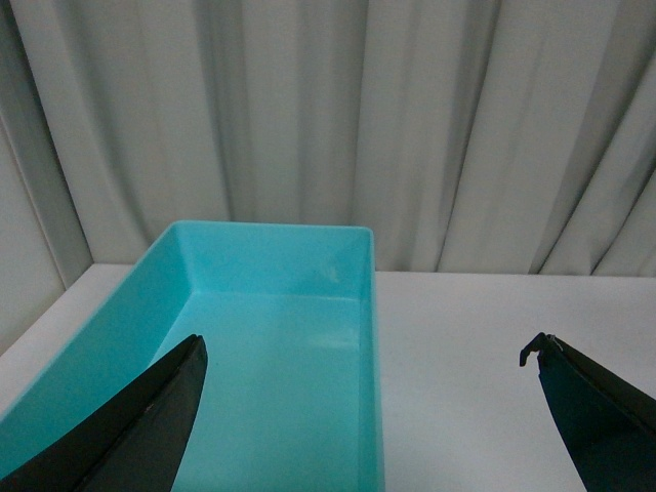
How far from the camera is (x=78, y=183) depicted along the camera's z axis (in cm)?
52.2

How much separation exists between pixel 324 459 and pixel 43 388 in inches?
8.72

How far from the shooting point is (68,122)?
469mm

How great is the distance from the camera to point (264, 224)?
0.48m

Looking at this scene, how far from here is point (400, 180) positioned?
19.76 inches

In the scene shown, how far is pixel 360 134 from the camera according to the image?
46.7 centimetres

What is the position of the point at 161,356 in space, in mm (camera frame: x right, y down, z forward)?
(-181, 113, 443)

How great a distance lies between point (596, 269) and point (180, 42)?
60.8cm

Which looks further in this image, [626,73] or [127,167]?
[127,167]

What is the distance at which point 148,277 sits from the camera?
43.5 cm

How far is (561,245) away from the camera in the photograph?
552 millimetres

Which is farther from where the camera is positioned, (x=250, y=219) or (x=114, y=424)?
(x=250, y=219)

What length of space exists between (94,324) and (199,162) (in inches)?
9.09

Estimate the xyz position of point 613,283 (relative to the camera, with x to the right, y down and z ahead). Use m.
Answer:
(0.402, 0.044, 0.571)

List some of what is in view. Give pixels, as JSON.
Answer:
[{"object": "turquoise bin", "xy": [366, 308]}]

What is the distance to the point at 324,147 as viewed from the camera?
48.7 cm

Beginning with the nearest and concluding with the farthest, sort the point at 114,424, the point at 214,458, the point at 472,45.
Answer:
the point at 114,424
the point at 214,458
the point at 472,45

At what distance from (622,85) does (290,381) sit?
473mm
